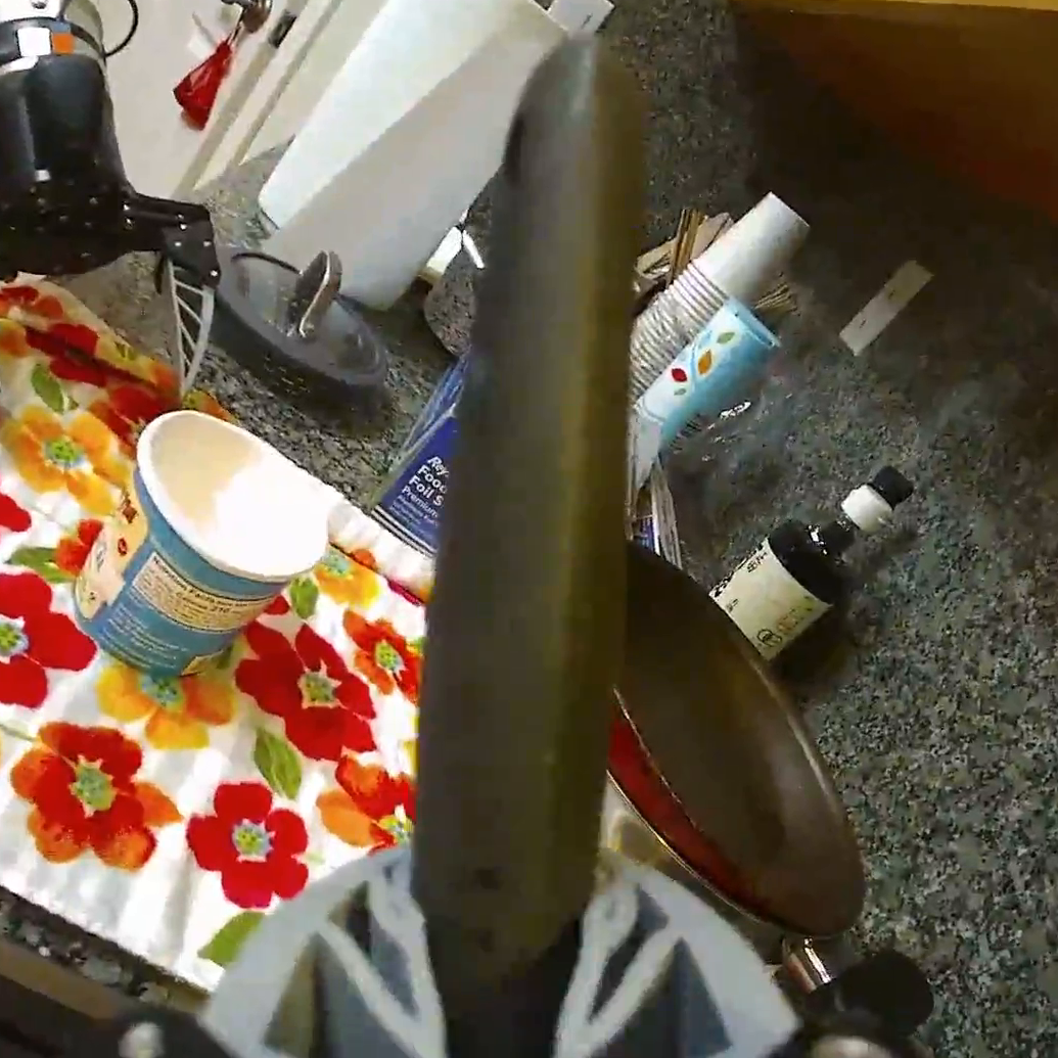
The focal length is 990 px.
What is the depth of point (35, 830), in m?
0.336
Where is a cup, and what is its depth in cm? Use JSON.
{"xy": [169, 567], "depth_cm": 38.7}
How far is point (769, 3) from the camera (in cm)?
108.4
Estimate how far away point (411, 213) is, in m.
0.813
